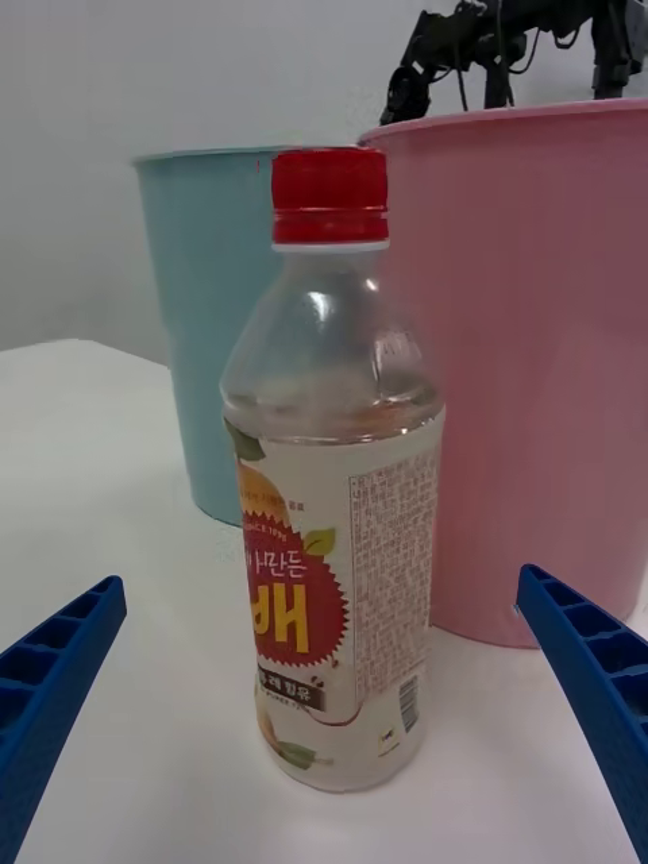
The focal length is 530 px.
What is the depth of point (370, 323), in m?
0.140
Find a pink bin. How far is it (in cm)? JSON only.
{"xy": [540, 363], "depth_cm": 19.0}
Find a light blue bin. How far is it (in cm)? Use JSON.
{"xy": [201, 323], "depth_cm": 29.4}
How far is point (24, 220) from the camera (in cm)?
123.4
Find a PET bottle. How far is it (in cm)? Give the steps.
Location: (335, 513)
Endpoints: (238, 479), (440, 457)
Apparent span = sqrt((440 - 238)^2 + (479 - 457)^2) = 203 px
Physical span: about 5.9 cm
Distance = focal length * physical span / apparent span = 530 * 5.9 / 203 = 15.4 cm
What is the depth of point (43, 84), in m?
1.186
